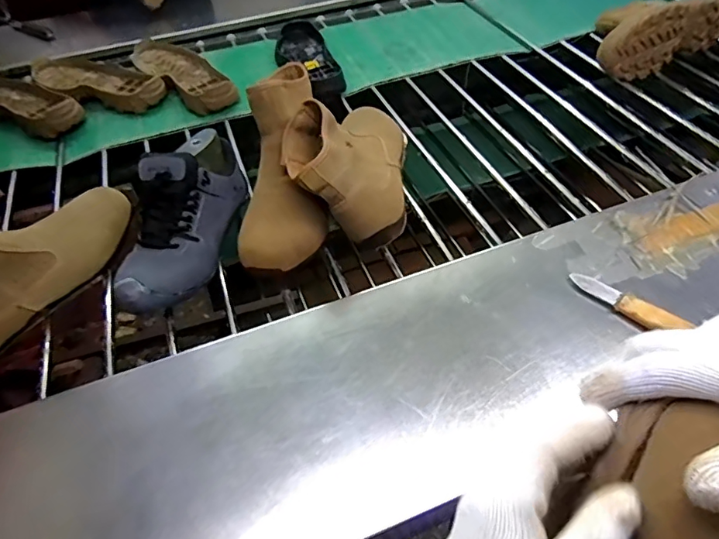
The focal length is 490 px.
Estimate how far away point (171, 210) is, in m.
0.56
